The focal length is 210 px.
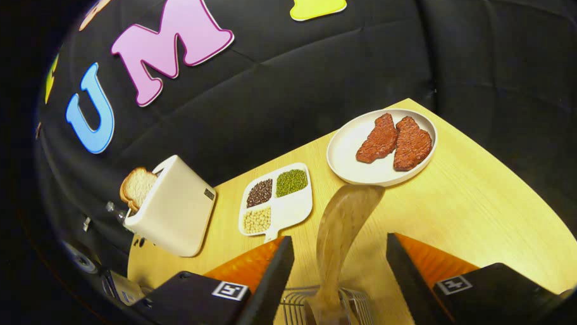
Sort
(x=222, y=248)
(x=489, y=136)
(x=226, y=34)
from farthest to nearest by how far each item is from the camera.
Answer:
(x=489, y=136), (x=226, y=34), (x=222, y=248)

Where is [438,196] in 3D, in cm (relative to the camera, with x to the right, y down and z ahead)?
(19.6, 5.7, 21.4)

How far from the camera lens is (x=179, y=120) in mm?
525

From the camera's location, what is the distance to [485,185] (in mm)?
174

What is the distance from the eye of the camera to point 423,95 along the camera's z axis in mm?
596

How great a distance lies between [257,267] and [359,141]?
33.7 centimetres

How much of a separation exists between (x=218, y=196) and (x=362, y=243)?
39.3cm

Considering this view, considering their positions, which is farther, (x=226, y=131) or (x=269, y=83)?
(x=226, y=131)

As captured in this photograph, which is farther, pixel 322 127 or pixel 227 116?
pixel 322 127

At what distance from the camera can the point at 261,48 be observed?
45.1cm

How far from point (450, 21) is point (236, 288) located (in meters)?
0.821

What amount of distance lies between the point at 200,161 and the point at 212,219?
24.1 centimetres

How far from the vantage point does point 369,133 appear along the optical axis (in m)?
0.378

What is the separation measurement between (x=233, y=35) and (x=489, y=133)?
94.8 centimetres

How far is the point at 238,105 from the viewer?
1.745ft

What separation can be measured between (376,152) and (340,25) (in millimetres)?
430

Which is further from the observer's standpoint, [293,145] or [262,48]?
[293,145]

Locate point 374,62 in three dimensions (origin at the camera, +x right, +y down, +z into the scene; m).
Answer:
(0.246, -0.346, 0.506)

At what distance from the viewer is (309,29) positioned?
0.433 m

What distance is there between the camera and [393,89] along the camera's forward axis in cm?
56.6

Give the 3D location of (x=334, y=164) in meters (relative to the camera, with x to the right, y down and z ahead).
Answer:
(0.080, 0.004, 0.348)

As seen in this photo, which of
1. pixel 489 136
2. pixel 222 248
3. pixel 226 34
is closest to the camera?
pixel 222 248

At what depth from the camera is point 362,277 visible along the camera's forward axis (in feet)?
0.644
